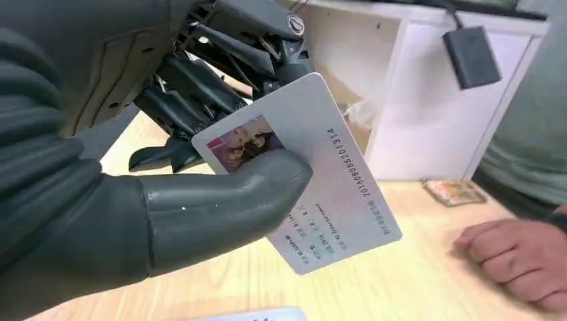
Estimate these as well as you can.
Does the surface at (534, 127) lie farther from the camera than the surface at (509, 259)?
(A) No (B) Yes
(B)
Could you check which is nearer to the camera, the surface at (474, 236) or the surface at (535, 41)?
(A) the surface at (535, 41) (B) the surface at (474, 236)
(B)
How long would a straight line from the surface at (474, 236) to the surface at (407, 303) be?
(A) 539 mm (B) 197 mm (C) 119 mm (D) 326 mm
(C)
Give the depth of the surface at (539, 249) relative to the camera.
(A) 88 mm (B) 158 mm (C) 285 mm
(C)
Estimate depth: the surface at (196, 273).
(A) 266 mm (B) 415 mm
(A)
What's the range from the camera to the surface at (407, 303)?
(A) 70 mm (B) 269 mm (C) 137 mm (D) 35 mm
(B)
